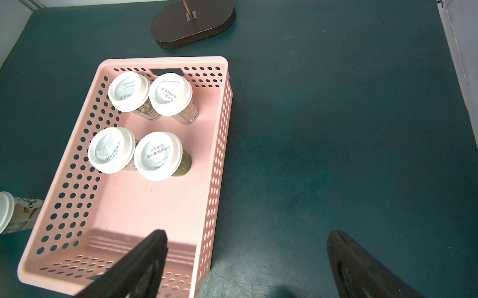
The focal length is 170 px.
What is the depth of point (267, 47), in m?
0.386
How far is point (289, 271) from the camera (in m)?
0.254
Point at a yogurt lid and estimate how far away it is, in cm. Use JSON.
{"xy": [171, 89], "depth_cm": 29.3}
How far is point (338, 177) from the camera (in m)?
0.284
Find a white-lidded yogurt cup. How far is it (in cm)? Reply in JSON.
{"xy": [113, 144], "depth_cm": 27.9}
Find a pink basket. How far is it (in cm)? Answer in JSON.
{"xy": [102, 211], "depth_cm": 32.1}
